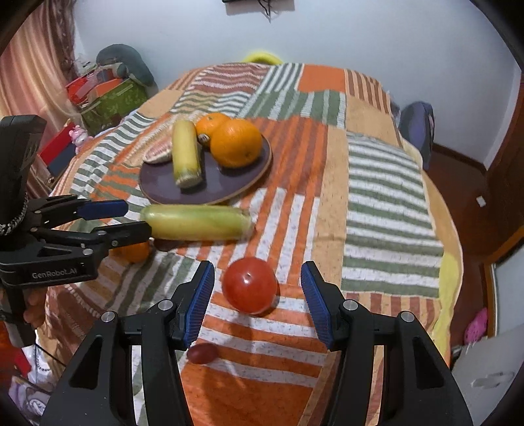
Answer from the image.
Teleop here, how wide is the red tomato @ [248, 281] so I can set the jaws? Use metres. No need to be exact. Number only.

0.04

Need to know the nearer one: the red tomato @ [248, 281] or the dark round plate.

red tomato

